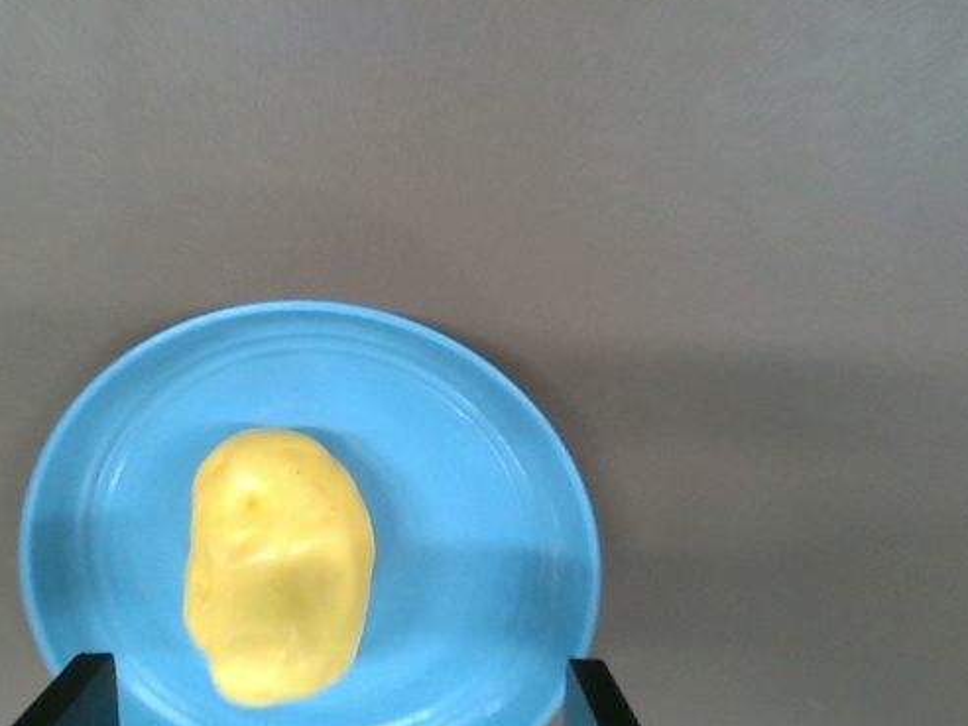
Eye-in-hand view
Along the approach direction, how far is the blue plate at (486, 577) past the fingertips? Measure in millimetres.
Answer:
105 millimetres.
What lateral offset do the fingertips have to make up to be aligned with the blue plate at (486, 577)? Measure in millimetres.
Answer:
Right: 43 millimetres.
